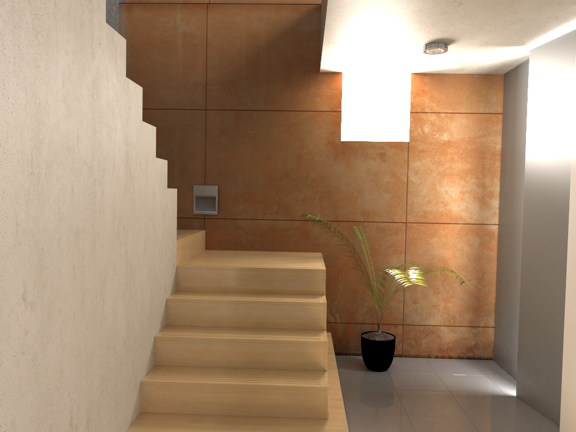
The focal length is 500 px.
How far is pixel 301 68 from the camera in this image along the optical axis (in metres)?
4.41

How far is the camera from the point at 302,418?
276 centimetres

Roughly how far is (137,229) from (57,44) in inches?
44.4

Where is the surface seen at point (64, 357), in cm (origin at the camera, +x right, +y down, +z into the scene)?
(-85, 54, 189)

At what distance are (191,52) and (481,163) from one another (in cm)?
274

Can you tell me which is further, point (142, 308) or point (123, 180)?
point (142, 308)

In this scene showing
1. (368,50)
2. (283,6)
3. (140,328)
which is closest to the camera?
(140,328)

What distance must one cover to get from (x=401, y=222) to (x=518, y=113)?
1.29 m

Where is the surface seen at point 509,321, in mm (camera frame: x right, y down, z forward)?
(1828, 871, 4119)

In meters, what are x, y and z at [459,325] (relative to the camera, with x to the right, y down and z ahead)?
(1.53, 0.98, 4.45)

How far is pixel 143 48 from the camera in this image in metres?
4.45

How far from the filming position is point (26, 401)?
1636mm

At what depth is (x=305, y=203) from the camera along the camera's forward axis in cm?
446

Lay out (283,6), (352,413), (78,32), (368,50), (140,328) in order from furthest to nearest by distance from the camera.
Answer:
(283,6)
(368,50)
(352,413)
(140,328)
(78,32)

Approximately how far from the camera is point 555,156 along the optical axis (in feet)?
10.7

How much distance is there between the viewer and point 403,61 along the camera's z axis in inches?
157

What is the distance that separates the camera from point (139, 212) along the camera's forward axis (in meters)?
2.71

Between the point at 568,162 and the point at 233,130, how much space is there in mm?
2639

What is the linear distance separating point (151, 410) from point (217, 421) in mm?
393

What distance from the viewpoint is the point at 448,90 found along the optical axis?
14.3 feet

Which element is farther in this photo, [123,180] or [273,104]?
[273,104]

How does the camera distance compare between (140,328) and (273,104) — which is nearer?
(140,328)

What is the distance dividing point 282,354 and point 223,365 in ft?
1.20
